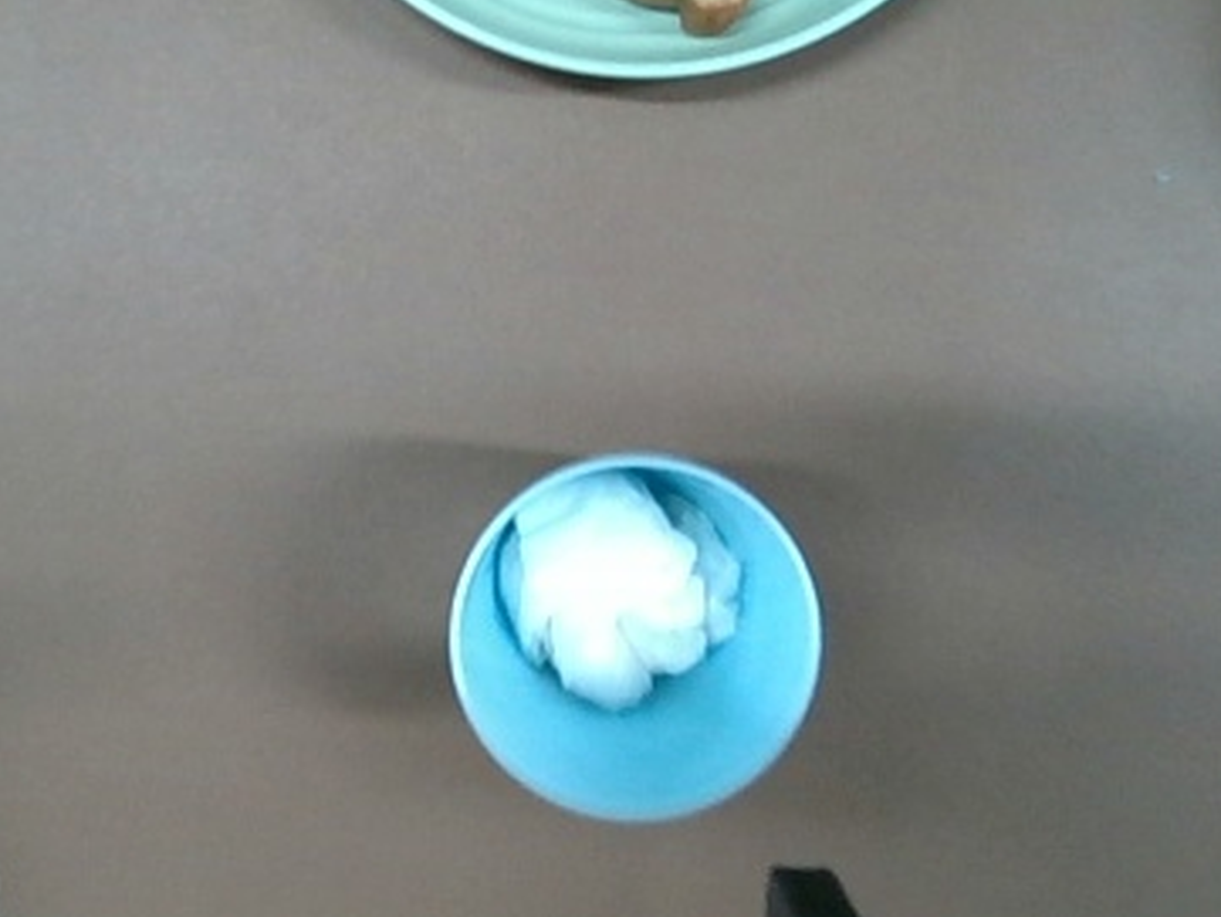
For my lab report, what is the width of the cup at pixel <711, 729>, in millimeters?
Approximately 82 mm.
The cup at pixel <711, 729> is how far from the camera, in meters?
Approximately 0.298 m.
